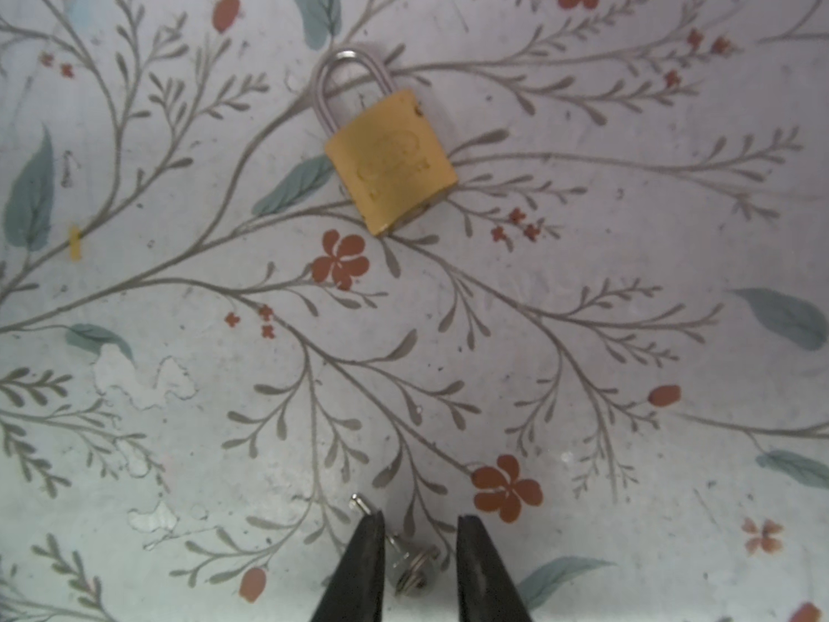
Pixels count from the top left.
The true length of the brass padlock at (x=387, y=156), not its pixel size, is 4.8 cm.
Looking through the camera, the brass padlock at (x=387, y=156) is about 8.7 cm away.
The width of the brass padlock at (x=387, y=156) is 2.4 cm.
